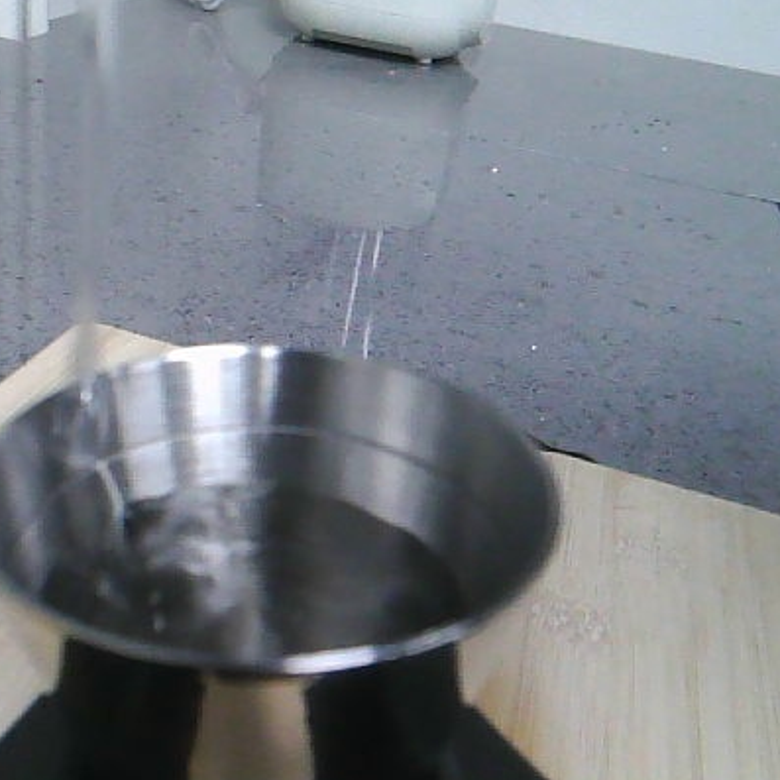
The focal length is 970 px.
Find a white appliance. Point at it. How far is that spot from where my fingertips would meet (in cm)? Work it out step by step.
Where the fingertips would meet: pixel (249, 691), depth ≈ 11.6 cm
White appliance: pixel (423, 22), depth ≈ 89.6 cm
Ahead = object depth − fingertip depth = 89.6 − 11.6 = 78.0 cm
Right of the fingertips ≈ 15.7 cm
Down from the fingertips ≈ -39.5 cm
Straight-line distance = √(ahead² + right² + down²) = √(78.0² + 15.7² + (-39.5)²) = 88.8 cm
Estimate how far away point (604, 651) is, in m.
0.249
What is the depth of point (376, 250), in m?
0.513
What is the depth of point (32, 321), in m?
0.395
